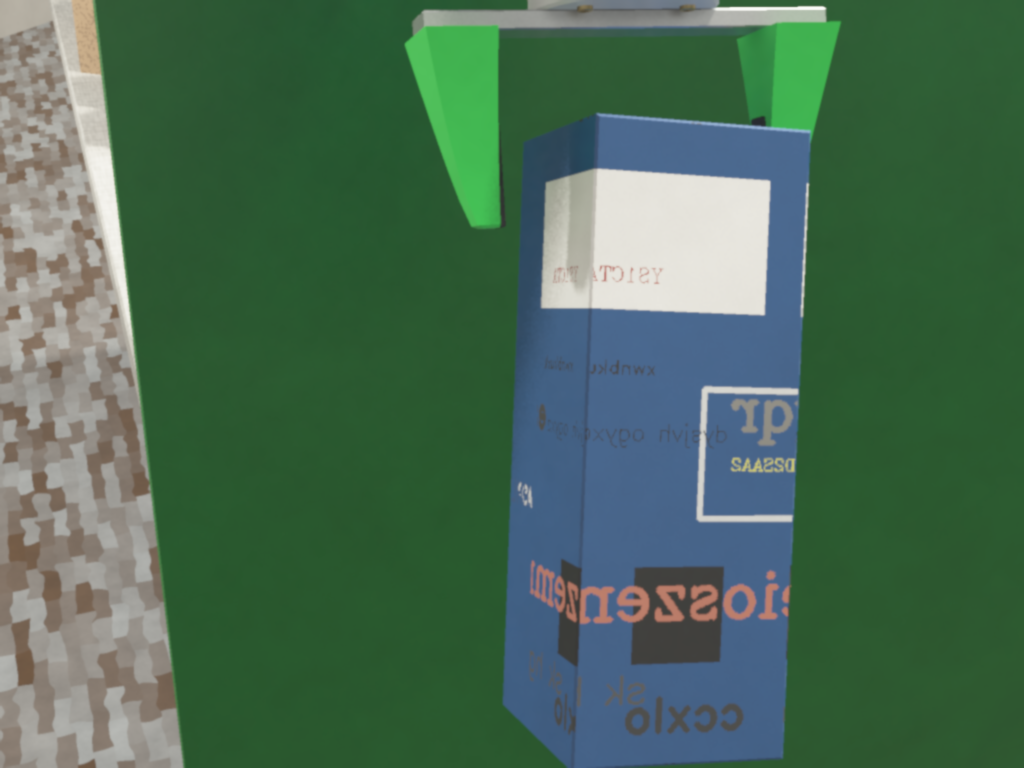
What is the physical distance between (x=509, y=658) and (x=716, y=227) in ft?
0.54

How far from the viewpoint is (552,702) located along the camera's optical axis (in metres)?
0.44

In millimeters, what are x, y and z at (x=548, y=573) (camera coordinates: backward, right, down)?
(-450, 11, 59)

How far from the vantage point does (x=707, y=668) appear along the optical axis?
43.5cm

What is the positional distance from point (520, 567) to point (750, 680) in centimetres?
8.6

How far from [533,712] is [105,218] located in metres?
0.75

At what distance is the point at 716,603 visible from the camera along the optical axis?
435mm

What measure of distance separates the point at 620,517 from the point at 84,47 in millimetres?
1160

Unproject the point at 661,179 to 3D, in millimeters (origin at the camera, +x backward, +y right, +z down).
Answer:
(-423, 44, -60)

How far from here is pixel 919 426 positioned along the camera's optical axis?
2.644ft

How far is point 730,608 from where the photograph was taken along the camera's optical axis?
0.44 metres

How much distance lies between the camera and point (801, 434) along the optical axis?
30.73 inches

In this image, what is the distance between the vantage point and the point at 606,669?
1.397 feet

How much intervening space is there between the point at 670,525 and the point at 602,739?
0.07m

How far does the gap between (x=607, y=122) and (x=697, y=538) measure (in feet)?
0.41

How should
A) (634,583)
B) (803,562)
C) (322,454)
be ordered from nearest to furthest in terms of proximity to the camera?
(634,583), (322,454), (803,562)

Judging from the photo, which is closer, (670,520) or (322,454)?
(670,520)

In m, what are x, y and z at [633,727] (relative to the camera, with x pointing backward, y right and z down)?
(-0.429, 0.036, 0.103)

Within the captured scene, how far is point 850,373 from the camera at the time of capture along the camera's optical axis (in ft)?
2.53

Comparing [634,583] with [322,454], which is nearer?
[634,583]

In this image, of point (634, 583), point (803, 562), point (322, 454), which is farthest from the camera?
point (803, 562)

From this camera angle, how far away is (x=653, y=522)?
1.403 ft
